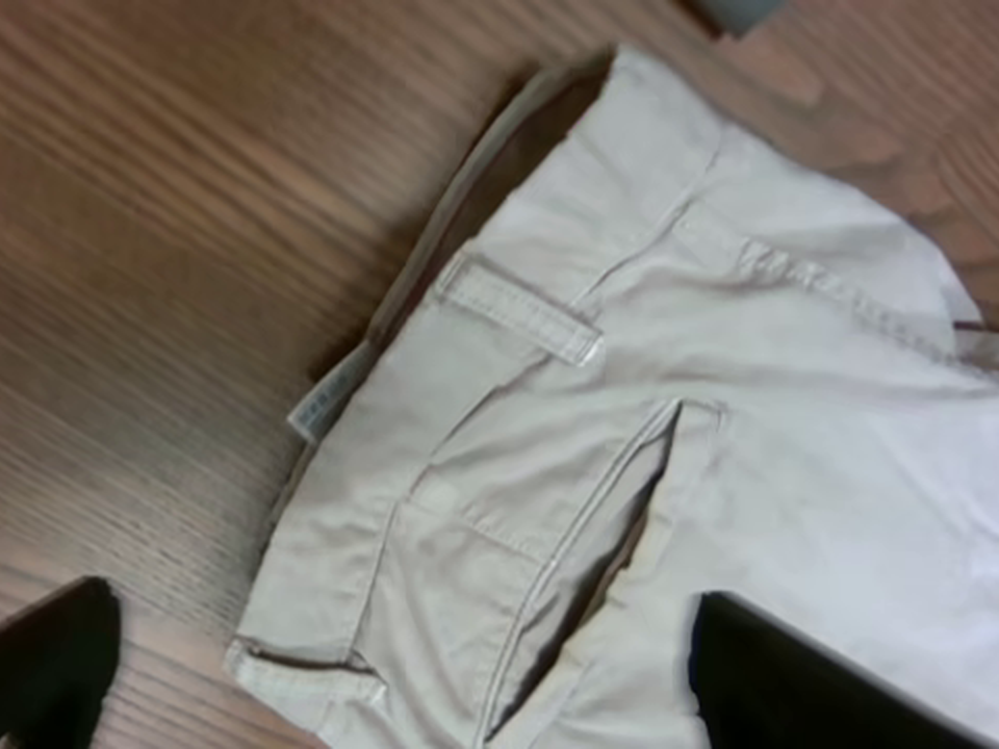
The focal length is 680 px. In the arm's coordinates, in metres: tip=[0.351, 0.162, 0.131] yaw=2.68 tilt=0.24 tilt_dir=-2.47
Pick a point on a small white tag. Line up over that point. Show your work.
Small white tag: pixel (319, 406)
Going straight down, the gripper lands at: (367, 393)
Offset right in the image ≈ -0.015 m
Offset up in the image ≈ -0.008 m
Image right, in the arm's axes = (cos(yaw), sin(yaw)) = (cos(2.68), sin(2.68)) = (-0.895, 0.445)
Image up, in the arm's axes = (-sin(yaw), cos(yaw)) = (-0.445, -0.895)
Move = offset right × image right + offset up × image up = -0.015 × (-0.895, 0.445) + (-0.008) × (-0.445, -0.895) = (0.017, 0.000) m
Goal = tip + move = (0.351, 0.162) + (0.017, 0.000) = (0.368, 0.162) m
Distance to move = √(0.017² + 0.000²) = 0.017 m
Lined up before the move (within 0.02 m)? 0.017 < 0.02, so yes
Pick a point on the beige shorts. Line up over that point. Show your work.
Beige shorts: pixel (681, 373)
Going straight down, the gripper lands at: (367, 393)
Offset right in the image ≈ 0.103 m
Offset up in the image ≈ 0.006 m
Image right, in the arm's axes = (cos(yaw), sin(yaw)) = (cos(2.68), sin(2.68)) = (-0.895, 0.445)
Image up, in the arm's axes = (-sin(yaw), cos(yaw)) = (-0.445, -0.895)
Move = offset right × image right + offset up × image up = 0.103 × (-0.895, 0.445) + 0.006 × (-0.445, -0.895) = (-0.095, 0.040) m
Goal = tip + move = (0.351, 0.162) + (-0.095, 0.040) = (0.256, 0.202) m
Distance to move = √((-0.095)² + 0.040²) = 0.103 m
Lined up before the move (within 0.02 m)? 0.103 ≥ 0.02, so no
